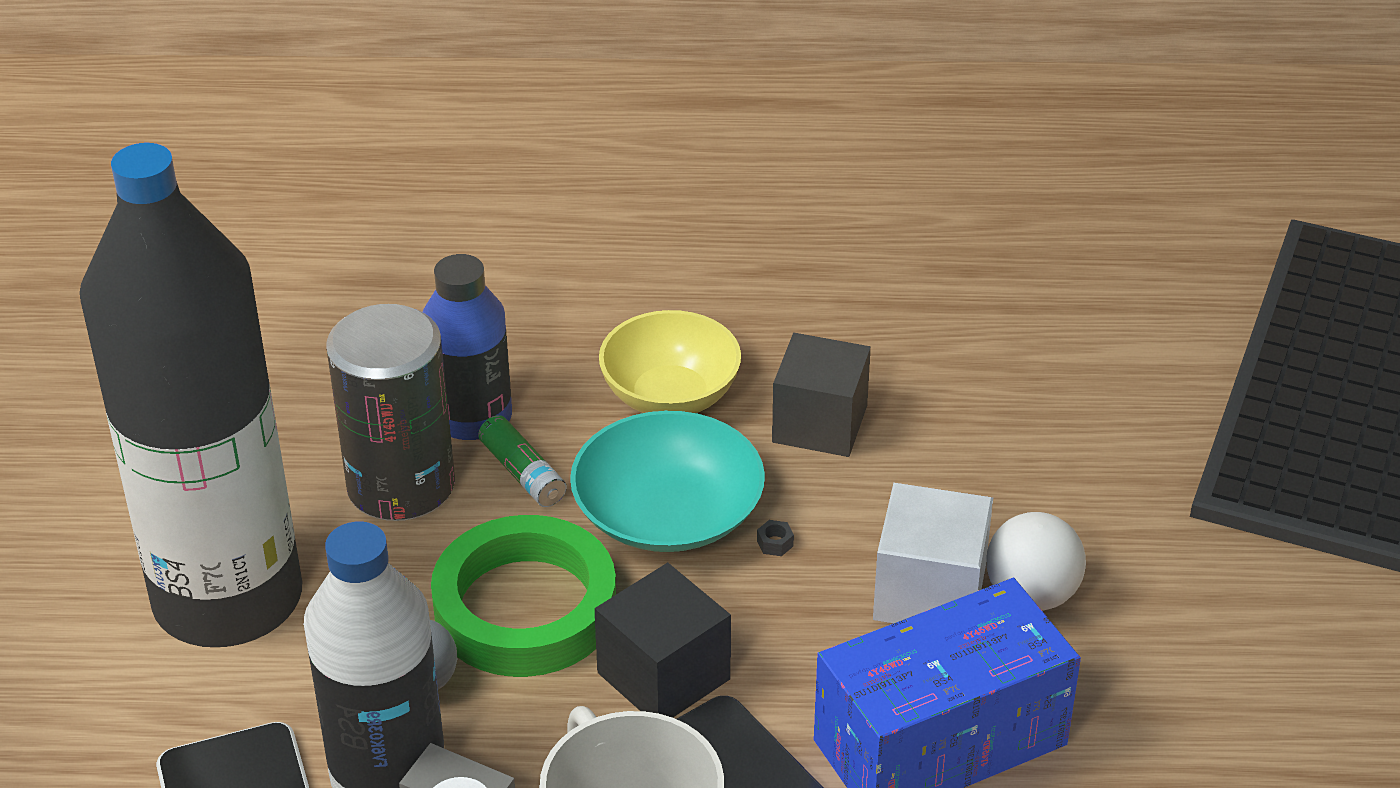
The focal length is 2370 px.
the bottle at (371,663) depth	1.18m.
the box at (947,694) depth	1.23m.
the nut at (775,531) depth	1.41m.
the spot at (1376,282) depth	1.57m.
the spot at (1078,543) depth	1.35m.
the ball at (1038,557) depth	1.33m.
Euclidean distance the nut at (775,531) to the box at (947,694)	0.22m.
